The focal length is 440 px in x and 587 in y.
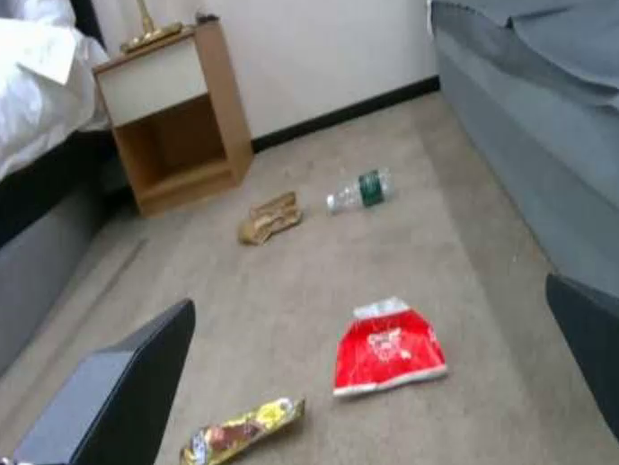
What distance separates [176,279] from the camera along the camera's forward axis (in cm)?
120.1

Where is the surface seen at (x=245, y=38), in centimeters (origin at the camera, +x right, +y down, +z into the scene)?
(-25.6, -59.0, 183.3)

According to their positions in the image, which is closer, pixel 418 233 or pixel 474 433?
pixel 474 433

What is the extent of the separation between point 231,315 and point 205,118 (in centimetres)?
106.5

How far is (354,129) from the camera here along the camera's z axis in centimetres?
174.8

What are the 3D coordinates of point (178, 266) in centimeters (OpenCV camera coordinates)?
(-36.5, 7.3, 126.3)

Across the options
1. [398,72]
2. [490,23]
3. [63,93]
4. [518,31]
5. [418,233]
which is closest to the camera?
[518,31]

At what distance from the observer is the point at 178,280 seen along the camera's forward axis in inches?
47.15

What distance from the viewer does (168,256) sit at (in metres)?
1.34

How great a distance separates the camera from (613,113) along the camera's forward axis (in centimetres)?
40.9

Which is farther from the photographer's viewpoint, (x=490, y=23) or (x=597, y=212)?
(x=490, y=23)

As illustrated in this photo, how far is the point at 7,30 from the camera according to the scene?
133.7 centimetres

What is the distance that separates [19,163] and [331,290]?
0.92m

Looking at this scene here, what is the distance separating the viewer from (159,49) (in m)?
1.53

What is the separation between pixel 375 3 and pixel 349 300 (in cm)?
119.4

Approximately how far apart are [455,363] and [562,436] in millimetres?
169

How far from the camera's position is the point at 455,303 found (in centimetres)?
73.9

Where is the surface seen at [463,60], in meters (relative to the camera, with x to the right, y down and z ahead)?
(0.366, -0.306, 1.038)

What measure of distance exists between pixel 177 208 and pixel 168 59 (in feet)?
1.33

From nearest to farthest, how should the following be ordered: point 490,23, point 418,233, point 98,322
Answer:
1. point 490,23
2. point 418,233
3. point 98,322

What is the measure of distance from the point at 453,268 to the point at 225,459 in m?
0.47

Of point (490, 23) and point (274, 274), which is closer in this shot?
point (490, 23)

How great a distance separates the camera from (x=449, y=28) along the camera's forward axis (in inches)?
44.38
